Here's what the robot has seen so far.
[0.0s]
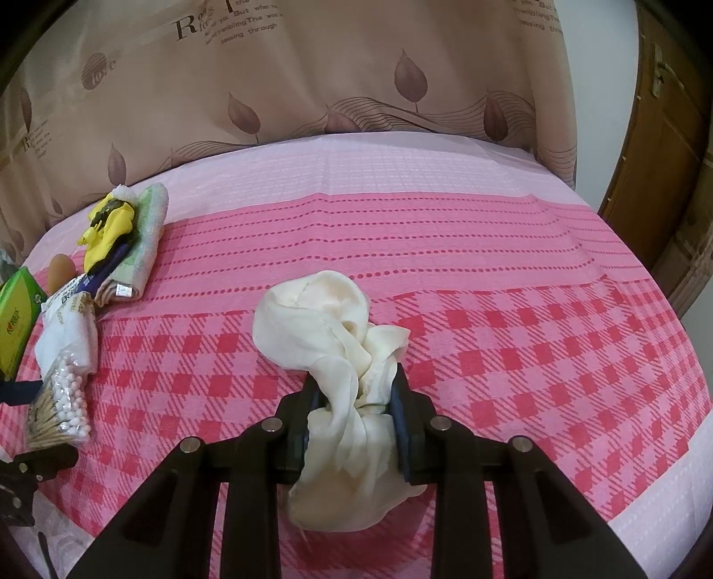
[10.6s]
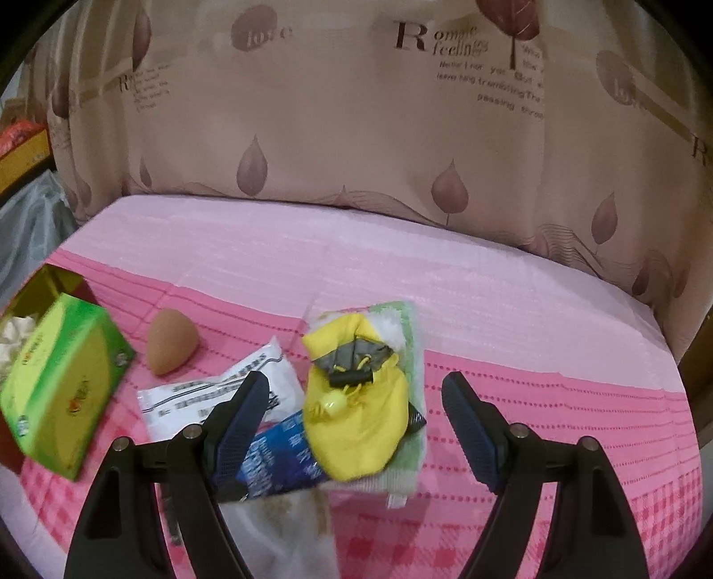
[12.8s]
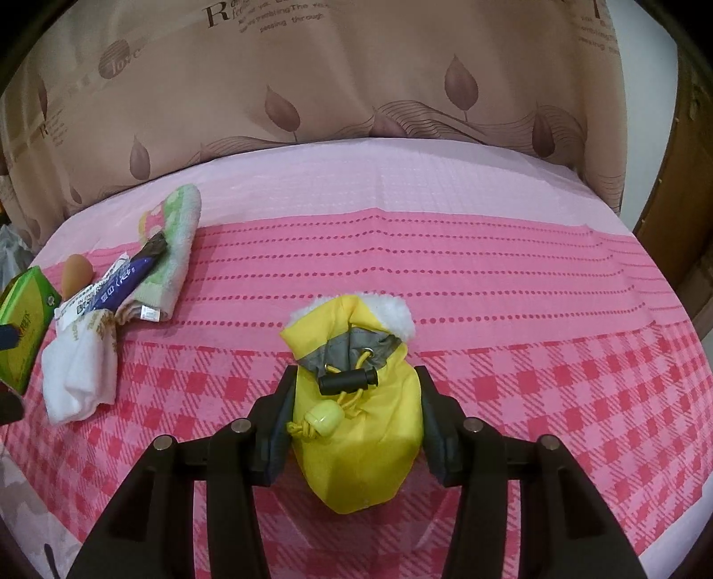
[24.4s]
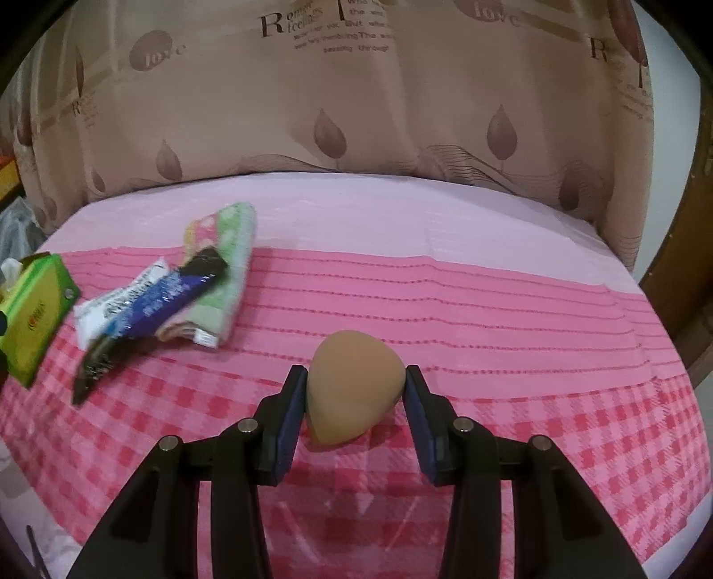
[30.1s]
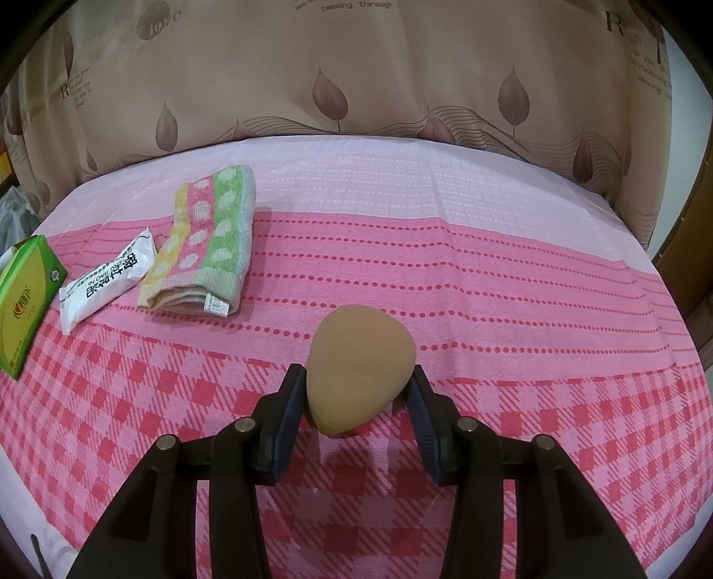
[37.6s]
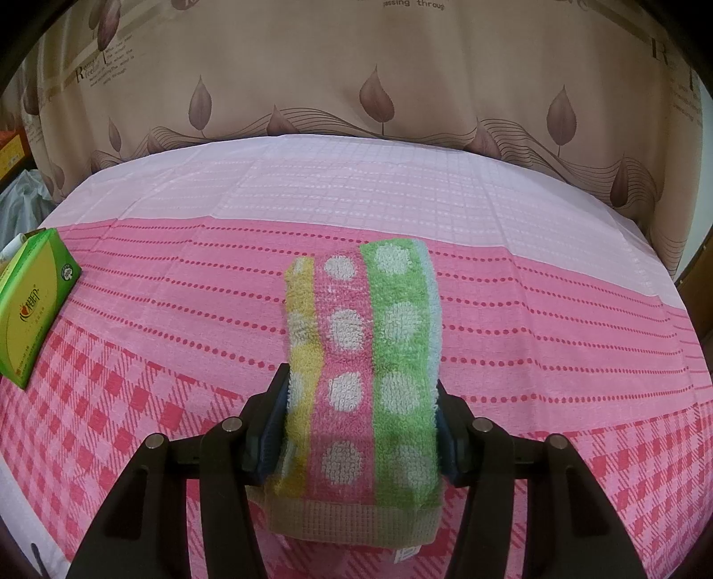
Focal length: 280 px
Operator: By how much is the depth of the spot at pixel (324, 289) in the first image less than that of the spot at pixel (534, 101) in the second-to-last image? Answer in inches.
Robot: 5.3 inches
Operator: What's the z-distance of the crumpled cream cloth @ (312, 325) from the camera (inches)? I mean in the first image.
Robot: 4.0 inches
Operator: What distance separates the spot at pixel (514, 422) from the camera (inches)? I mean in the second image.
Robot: 6.6 inches
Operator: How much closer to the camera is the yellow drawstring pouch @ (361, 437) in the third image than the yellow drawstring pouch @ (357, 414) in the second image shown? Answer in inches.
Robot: 1.5 inches
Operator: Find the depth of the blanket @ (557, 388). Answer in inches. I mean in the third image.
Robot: 4.4 inches
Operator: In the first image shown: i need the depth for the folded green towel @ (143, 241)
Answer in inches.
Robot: 6.4 inches
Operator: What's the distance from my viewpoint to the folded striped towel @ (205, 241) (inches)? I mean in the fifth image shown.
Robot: 6.0 inches
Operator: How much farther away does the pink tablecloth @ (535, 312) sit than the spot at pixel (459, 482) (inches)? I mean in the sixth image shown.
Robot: 3.4 inches
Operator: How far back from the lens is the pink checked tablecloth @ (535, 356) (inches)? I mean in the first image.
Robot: 4.9 inches
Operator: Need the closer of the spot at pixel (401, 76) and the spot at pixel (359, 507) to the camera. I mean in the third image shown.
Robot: the spot at pixel (359, 507)
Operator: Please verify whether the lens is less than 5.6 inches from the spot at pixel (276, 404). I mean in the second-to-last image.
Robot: yep
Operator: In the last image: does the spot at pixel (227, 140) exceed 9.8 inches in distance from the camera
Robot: yep
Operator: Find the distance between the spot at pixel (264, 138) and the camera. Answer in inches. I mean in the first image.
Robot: 14.3 inches
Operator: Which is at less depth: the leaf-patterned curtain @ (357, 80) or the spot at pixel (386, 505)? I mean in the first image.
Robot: the spot at pixel (386, 505)
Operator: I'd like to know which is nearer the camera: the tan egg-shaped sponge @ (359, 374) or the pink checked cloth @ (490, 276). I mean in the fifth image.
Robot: the tan egg-shaped sponge
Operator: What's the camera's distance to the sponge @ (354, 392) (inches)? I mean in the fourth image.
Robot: 3.9 inches
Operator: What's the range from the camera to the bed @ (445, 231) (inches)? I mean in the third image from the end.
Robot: 10.7 inches
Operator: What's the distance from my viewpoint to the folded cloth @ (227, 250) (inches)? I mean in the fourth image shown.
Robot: 7.1 inches
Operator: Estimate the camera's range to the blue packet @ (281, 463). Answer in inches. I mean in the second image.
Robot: 4.6 inches
